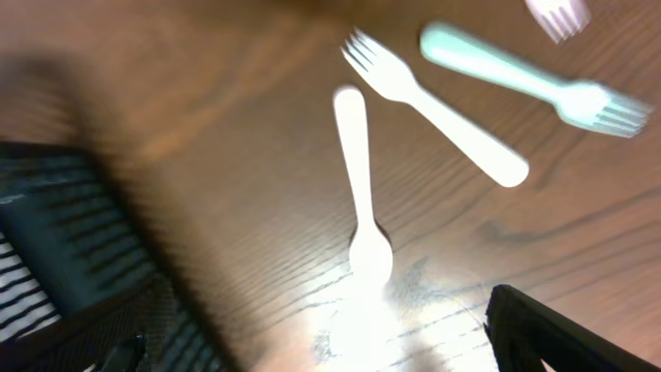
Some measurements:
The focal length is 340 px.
### what's the in-plane offset to the white fork @ <561, 16> from the tool tip's line
It needs 6.4 inches right and 3.2 inches up.

### Where is the white plastic utensil @ <379, 66> relative to my fingertips, in my own frame?
It's 1.5 inches right, 1.9 inches up and 7.4 inches forward.

### How far forward is the white fork @ <561, 16>, measured from the fingertips along where the gripper points?
About 7.4 inches, forward only.

